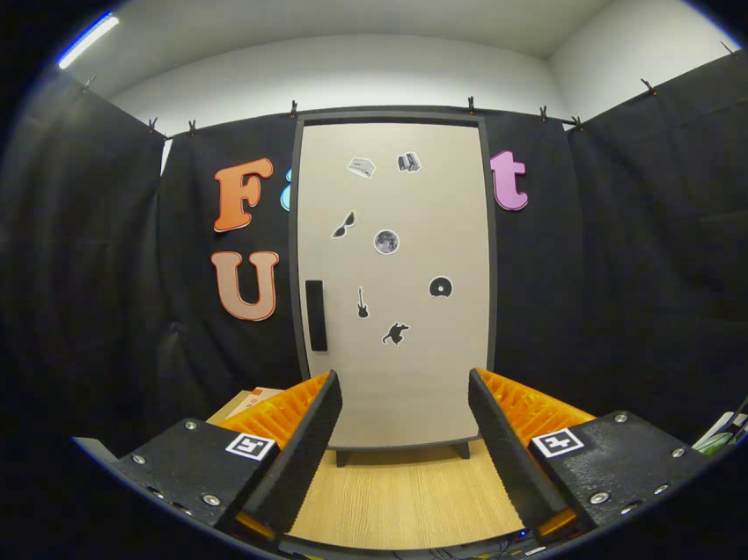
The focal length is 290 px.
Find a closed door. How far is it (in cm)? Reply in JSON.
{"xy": [396, 279], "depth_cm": 52.5}
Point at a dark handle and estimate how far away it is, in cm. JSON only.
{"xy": [317, 316], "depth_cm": 48.8}
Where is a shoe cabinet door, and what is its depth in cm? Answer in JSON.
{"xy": [399, 190], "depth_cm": 53.2}
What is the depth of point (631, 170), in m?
0.695
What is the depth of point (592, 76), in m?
1.035
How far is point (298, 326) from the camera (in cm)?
48.4
